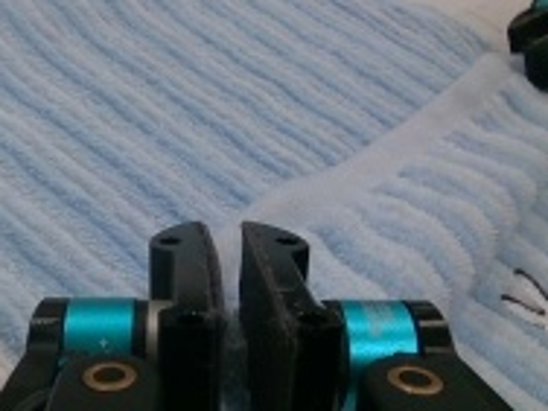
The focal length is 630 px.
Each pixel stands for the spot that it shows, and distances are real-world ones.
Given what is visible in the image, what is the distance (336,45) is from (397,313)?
18.2 centimetres

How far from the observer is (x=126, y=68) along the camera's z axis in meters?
0.203

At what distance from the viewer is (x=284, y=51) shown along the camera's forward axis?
0.783 feet

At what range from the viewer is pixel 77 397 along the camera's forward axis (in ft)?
0.207

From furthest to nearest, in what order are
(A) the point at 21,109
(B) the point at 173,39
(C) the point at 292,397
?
(B) the point at 173,39 > (A) the point at 21,109 > (C) the point at 292,397

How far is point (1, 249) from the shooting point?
12.9 cm

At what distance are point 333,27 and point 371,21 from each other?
2.1cm

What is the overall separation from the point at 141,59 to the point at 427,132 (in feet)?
0.318

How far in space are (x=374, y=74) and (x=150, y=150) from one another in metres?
0.099

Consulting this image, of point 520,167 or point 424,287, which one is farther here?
point 520,167

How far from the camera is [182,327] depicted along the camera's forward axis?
0.077 metres

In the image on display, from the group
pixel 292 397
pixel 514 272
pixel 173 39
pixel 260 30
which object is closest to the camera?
pixel 292 397

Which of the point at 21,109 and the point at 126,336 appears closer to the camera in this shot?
the point at 126,336

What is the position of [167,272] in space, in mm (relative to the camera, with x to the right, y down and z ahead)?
(-16, 10, 93)

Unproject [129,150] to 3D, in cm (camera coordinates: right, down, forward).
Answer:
(-4.1, -1.6, 17.6)

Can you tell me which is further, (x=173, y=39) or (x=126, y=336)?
(x=173, y=39)

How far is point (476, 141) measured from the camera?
0.225 metres

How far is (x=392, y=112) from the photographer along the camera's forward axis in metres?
0.225

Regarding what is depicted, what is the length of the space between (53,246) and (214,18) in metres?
0.132

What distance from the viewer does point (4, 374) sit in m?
0.095

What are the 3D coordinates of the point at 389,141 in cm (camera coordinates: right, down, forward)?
(3.5, -2.0, 21.1)

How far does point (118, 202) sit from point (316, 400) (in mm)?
96

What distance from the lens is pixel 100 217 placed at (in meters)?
0.151
